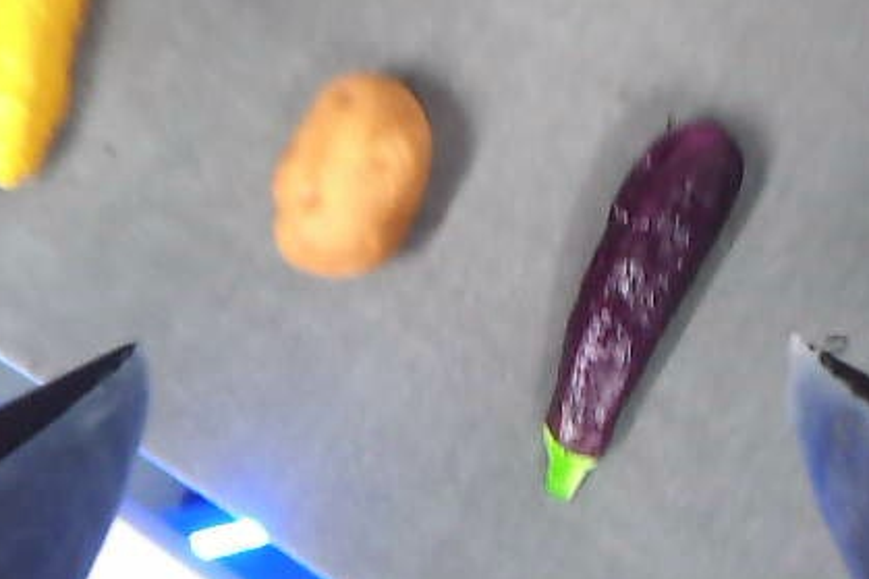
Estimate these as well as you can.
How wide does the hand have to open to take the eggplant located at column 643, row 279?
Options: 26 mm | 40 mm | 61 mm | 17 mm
40 mm
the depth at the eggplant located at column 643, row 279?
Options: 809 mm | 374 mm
374 mm
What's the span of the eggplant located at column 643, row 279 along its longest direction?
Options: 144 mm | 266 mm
144 mm
